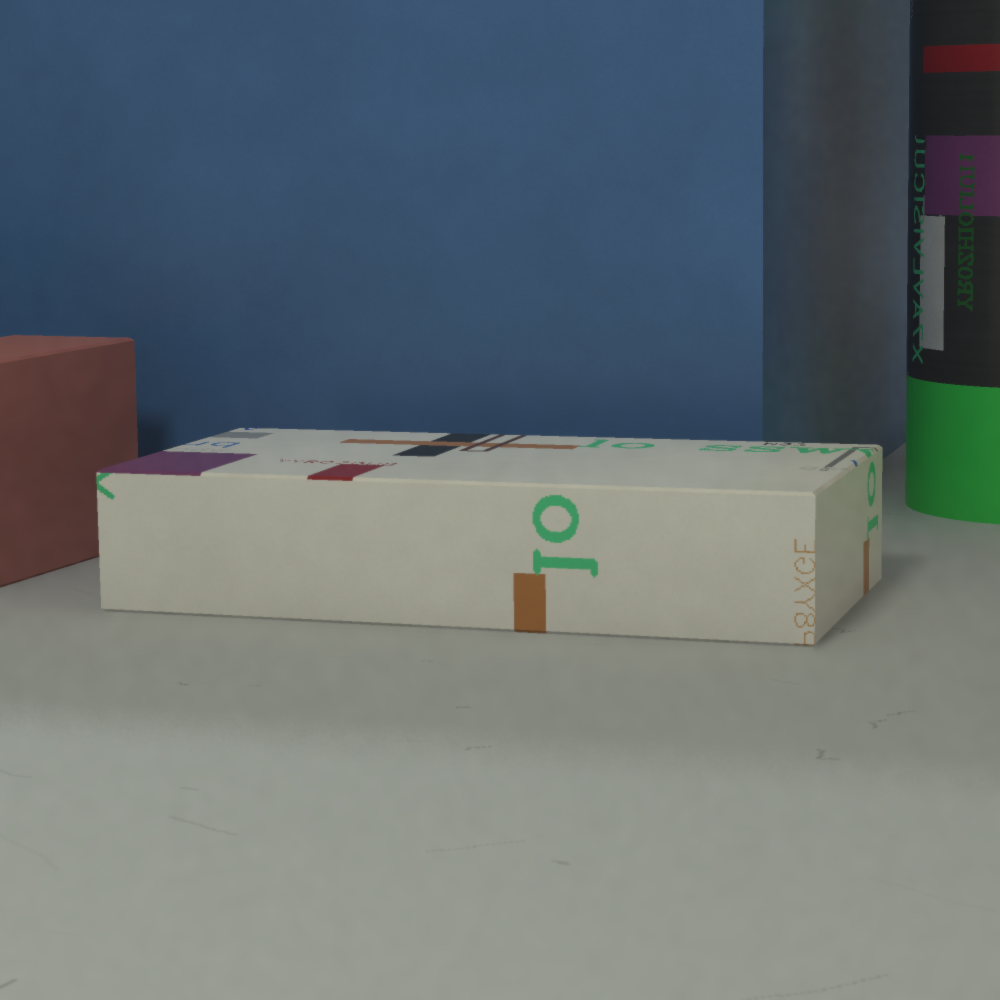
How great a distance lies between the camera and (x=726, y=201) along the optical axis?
0.72 m

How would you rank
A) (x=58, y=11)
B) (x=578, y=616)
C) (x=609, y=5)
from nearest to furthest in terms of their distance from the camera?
(x=578, y=616) → (x=609, y=5) → (x=58, y=11)

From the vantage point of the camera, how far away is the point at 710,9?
0.71 meters

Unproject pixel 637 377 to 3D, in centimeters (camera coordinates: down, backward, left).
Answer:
(-3.4, -73.6, -3.8)

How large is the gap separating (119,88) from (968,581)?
0.29 meters

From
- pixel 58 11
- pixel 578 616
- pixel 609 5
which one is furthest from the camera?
pixel 58 11

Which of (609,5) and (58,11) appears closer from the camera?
(609,5)

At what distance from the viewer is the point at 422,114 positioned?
2.442 ft

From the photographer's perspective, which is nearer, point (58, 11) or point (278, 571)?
point (278, 571)

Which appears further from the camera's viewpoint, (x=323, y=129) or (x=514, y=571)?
(x=323, y=129)

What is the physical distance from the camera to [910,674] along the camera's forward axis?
0.57 metres

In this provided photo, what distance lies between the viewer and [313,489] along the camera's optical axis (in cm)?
63.2

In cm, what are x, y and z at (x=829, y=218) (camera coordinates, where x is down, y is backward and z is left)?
(-8.6, -80.9, -10.1)

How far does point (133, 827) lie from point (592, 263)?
0.32 meters

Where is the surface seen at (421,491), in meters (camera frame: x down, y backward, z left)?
(-0.002, -0.623, 0.019)

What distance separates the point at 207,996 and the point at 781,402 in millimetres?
411

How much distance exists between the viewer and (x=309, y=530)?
2.078 ft

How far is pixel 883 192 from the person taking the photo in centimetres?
89.8

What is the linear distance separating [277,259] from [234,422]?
0.05m

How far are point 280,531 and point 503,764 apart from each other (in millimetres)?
155

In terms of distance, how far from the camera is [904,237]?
0.94m

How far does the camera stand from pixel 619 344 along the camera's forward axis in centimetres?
73.6

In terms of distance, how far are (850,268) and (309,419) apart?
0.19 metres
